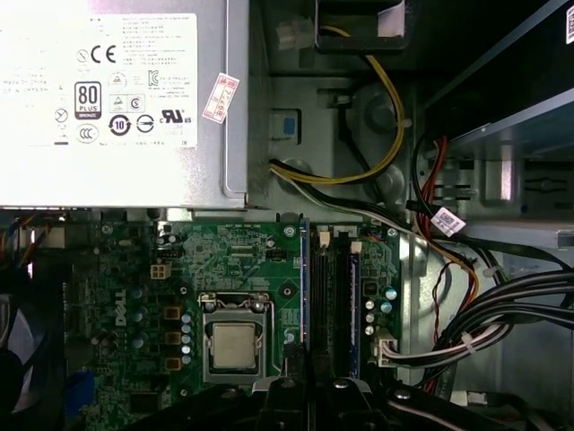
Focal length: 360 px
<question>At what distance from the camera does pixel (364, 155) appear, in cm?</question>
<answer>around 26.2 cm</answer>
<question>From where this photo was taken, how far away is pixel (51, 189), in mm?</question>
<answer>around 114 mm</answer>
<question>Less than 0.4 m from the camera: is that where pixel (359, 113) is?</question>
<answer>yes</answer>
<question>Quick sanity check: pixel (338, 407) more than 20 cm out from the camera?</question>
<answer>no</answer>
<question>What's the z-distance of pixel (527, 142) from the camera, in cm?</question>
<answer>around 18.9 cm</answer>
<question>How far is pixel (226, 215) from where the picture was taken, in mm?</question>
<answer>around 260 mm</answer>
